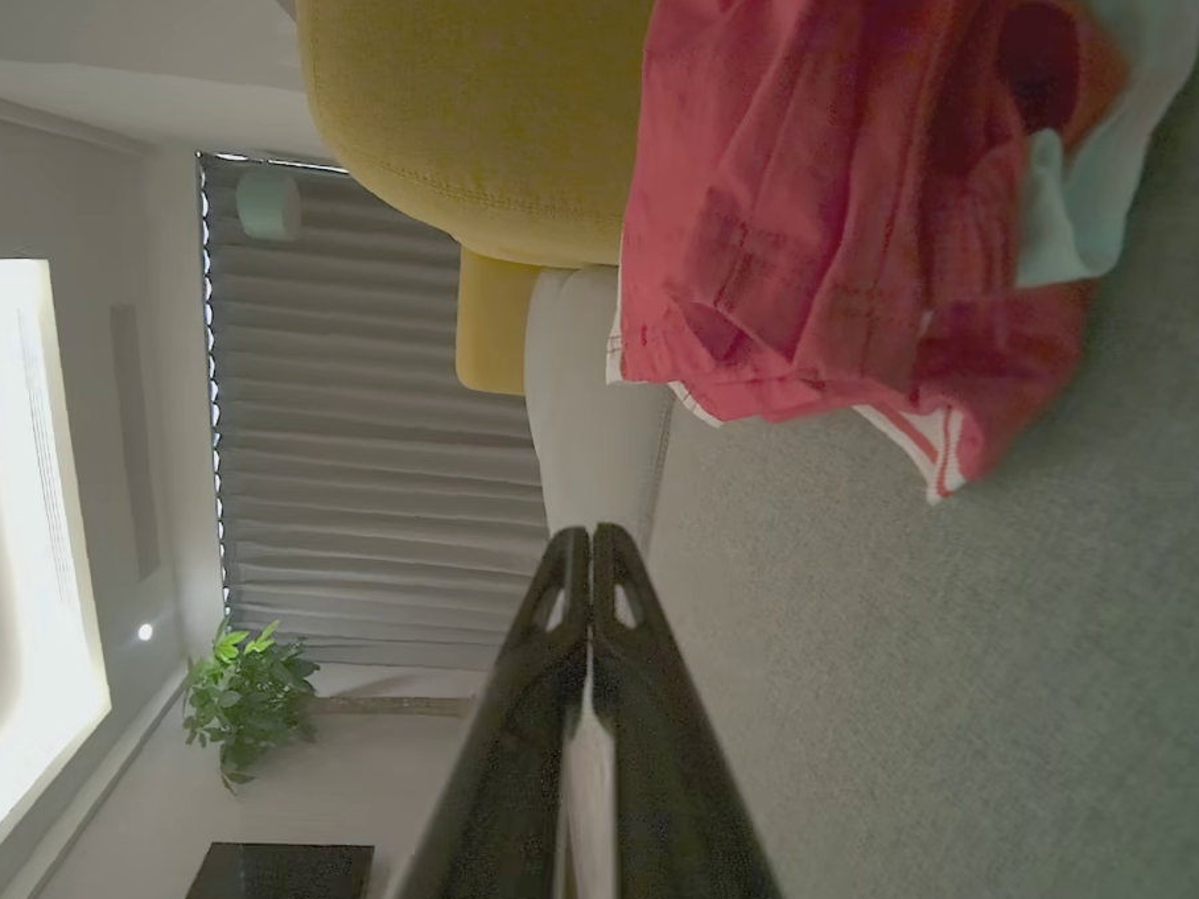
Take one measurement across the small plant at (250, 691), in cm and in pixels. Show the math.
Real size: about 78.1 cm
Edge pixels: (192, 743), (304, 645)
Apparent size = sqrt((304 - 192)^2 + (743 - 645)^2) = 149 px
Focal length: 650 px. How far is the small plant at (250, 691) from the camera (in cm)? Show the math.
Depth = focal length * real size / apparent size = 650 * 78.1 / 149 = 340.7 cm
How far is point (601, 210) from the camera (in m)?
0.515
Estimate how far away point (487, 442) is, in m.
3.971
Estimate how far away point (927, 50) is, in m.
0.114
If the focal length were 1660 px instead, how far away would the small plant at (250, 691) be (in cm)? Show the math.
Depth = focal length * real size / apparent size = 1660 * 78.1 / 149 = 870.1 cm
